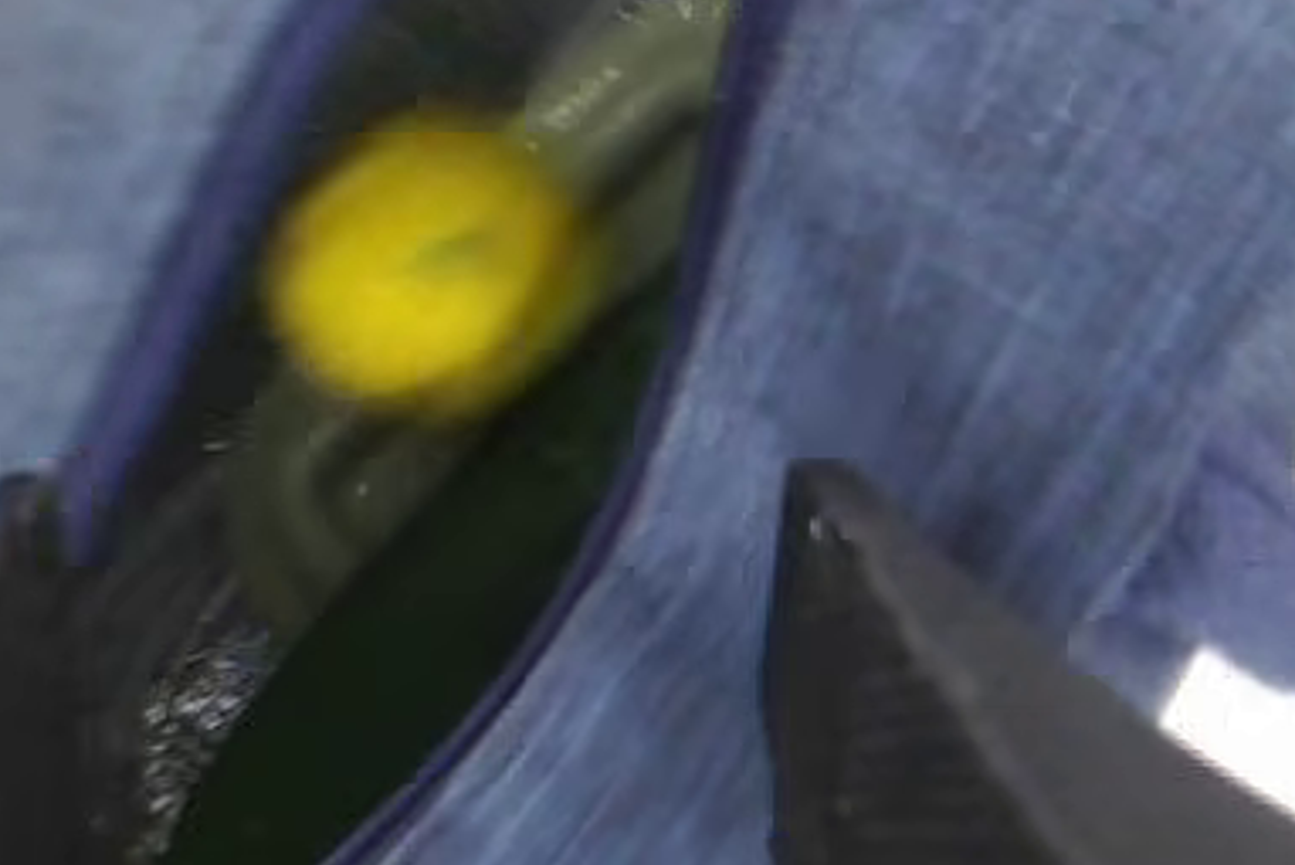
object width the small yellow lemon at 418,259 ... 1.2 in
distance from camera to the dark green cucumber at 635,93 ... 6.1 in
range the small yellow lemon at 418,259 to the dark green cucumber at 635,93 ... 1.0 in
